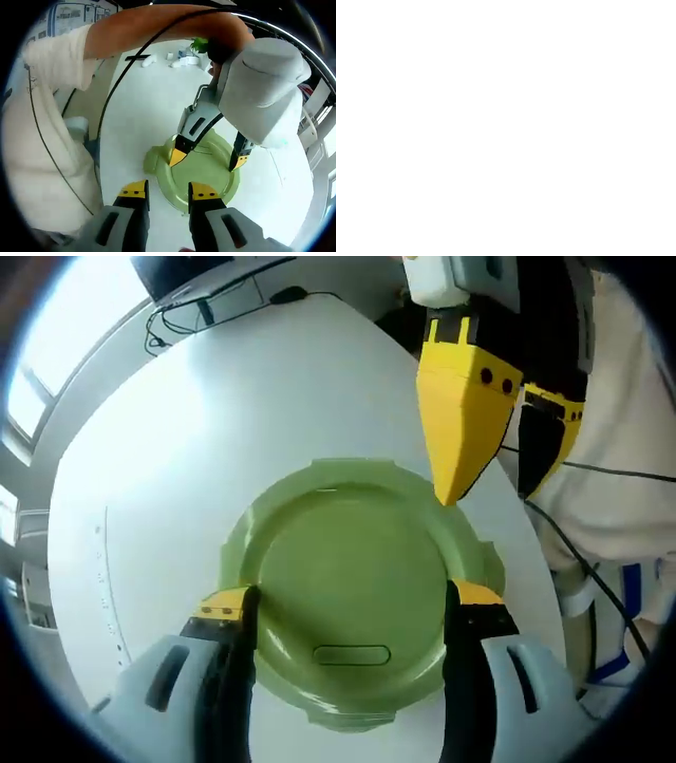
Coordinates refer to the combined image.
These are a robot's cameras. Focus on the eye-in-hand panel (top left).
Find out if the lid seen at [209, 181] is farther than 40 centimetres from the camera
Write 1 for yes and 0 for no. 0
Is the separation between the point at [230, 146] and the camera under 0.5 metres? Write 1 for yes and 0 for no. 1
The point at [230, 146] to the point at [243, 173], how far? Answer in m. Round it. 0.13 metres
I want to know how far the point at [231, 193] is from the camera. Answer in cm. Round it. 16 centimetres
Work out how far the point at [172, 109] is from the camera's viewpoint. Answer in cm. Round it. 36 centimetres
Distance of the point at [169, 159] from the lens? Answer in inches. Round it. 7 inches
